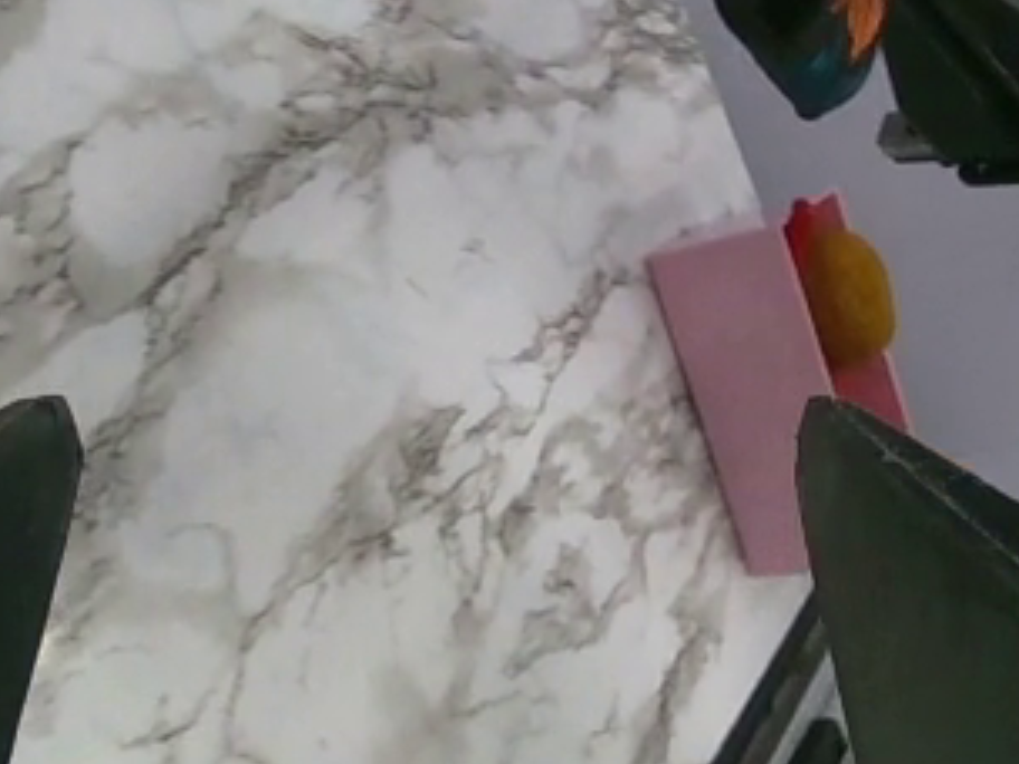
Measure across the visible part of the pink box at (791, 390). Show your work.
True size ≈ 10.0 cm
Endpoints: (701, 420), (889, 358)
Apparent size = √((889 − 701)² + (420 − 358)²) = 198 px
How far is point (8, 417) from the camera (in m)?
0.135
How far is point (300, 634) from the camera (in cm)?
41.9
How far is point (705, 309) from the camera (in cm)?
61.1
